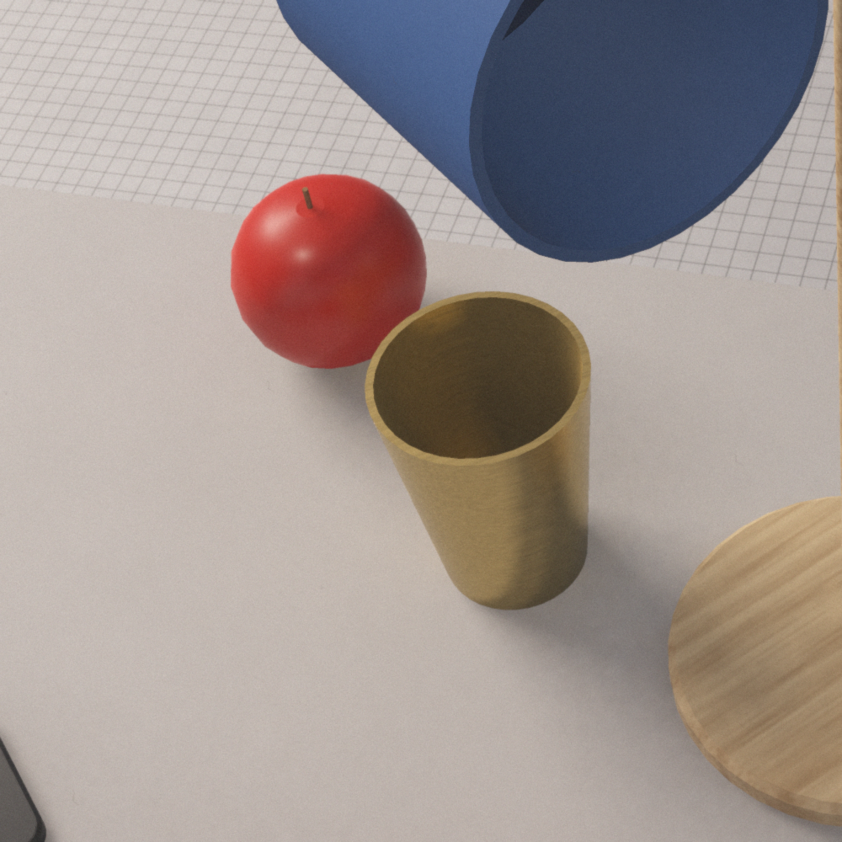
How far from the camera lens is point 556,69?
0.505 m

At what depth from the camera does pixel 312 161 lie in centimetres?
222.9

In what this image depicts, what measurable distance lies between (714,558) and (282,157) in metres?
1.522

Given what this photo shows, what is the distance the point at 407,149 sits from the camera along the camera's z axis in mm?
2216

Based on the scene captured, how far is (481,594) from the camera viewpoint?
2.599 ft

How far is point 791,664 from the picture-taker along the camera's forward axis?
745 mm

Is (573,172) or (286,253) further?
(286,253)

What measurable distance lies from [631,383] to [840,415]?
0.218m

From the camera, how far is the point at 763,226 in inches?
81.07

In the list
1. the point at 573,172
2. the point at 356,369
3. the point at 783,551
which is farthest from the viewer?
the point at 356,369

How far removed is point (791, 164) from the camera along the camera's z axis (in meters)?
2.107

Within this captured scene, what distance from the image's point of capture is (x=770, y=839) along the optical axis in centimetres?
71.8

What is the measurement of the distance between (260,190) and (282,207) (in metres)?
1.376

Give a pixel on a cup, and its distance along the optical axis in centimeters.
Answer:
(485, 407), 79.5 centimeters

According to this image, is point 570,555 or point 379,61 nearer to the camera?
point 379,61

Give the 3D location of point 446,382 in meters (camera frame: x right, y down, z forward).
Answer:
(0.010, -0.014, 0.781)

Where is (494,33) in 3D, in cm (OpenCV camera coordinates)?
(1.4, -7.5, 40.2)

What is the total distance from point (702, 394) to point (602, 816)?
19.7 cm
